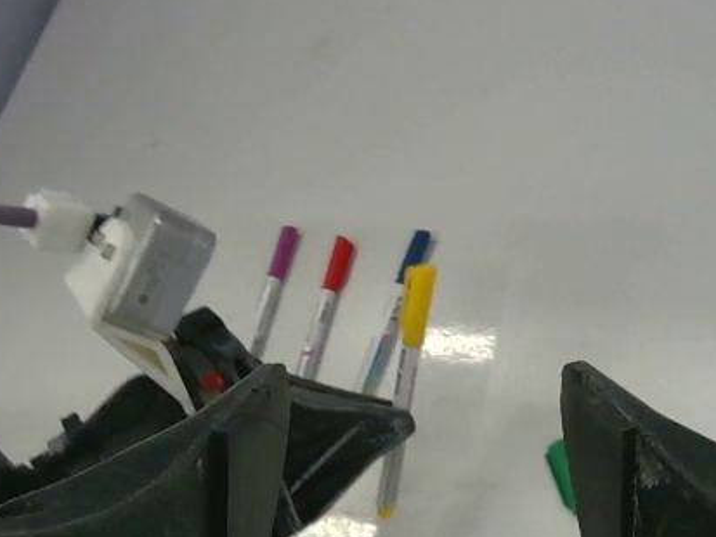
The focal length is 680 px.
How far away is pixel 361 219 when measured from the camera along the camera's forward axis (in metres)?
0.507

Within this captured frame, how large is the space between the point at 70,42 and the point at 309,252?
0.440 metres

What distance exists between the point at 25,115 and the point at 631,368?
2.155 feet

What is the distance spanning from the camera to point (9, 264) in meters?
0.651

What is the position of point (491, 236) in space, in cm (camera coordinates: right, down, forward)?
(9.0, -2.1, 45.5)

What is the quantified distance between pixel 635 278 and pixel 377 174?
20.9 cm

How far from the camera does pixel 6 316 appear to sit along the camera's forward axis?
0.620 meters

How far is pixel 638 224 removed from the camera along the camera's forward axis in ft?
1.359

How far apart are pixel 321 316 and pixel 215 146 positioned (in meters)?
0.213

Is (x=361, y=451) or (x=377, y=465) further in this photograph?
(x=377, y=465)

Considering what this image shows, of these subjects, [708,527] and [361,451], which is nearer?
[708,527]

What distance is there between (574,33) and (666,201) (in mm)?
162

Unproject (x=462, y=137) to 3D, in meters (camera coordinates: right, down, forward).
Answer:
(0.077, -0.096, 0.501)

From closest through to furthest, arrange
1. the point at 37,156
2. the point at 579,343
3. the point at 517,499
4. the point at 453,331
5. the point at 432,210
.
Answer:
the point at 517,499, the point at 579,343, the point at 453,331, the point at 432,210, the point at 37,156

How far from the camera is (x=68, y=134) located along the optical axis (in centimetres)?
70.1

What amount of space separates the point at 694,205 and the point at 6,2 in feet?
2.485

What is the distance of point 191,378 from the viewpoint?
0.251 m

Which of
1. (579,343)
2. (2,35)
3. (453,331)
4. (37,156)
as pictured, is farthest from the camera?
(2,35)

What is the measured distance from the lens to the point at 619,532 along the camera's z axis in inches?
3.84

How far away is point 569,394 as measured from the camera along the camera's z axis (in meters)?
0.134

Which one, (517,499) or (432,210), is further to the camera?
(432,210)

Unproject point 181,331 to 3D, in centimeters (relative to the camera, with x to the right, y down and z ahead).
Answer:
(-7.1, 2.6, 28.3)

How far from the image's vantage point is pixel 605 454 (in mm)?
105
